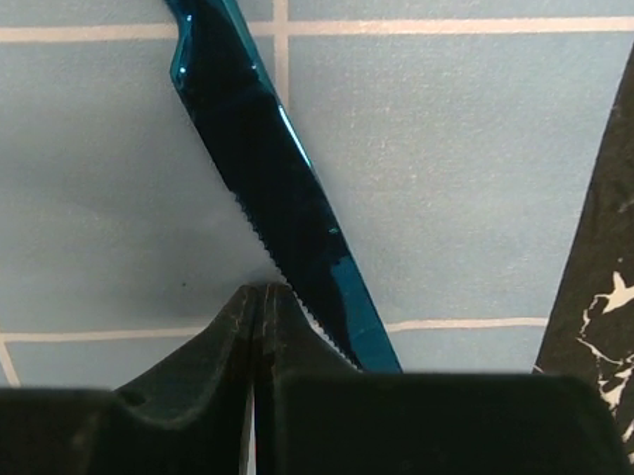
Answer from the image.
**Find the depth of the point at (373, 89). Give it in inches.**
roughly 4.8 in

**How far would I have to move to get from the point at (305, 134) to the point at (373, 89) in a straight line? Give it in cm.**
roughly 1.8 cm

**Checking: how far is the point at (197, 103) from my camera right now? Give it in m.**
roughly 0.117 m

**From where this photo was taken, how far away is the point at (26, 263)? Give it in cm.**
roughly 13.8 cm

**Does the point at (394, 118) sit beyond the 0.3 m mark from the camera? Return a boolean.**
false

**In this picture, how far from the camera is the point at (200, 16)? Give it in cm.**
roughly 10.7 cm

